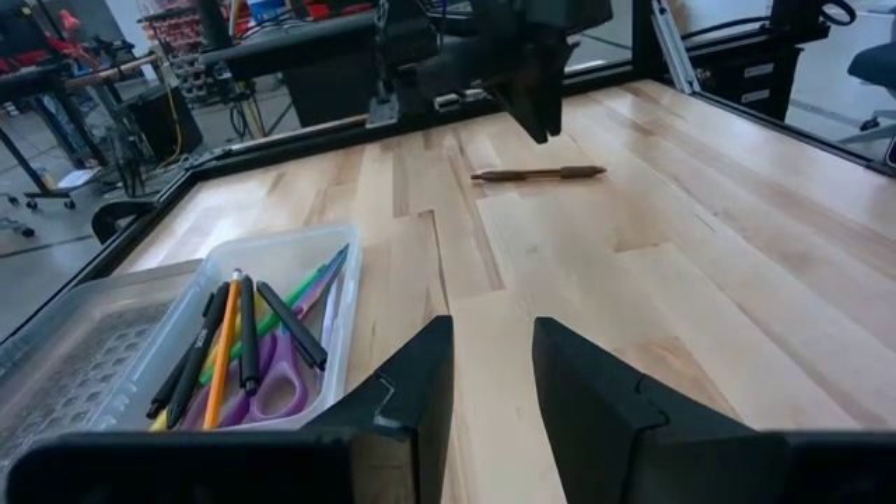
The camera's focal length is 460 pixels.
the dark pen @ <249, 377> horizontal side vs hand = Left.
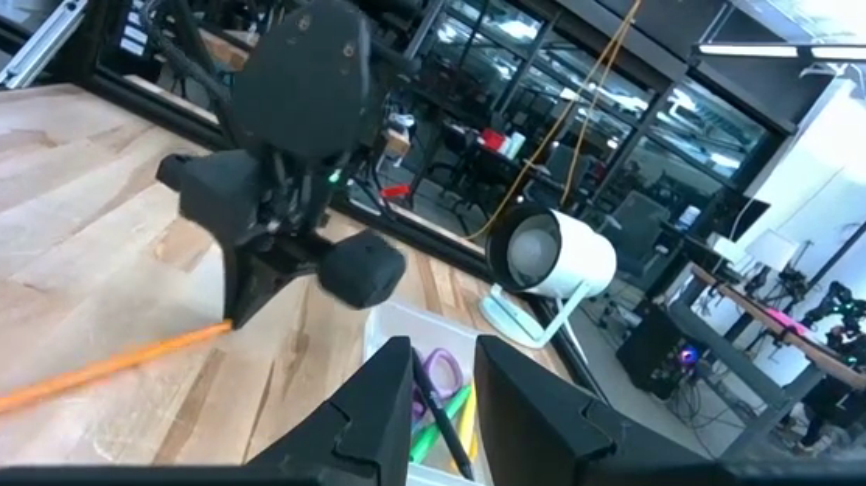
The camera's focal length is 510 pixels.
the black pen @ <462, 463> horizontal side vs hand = Right.
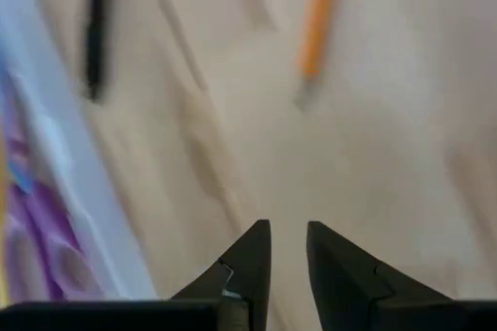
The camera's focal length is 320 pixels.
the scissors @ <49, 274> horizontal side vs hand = Left.
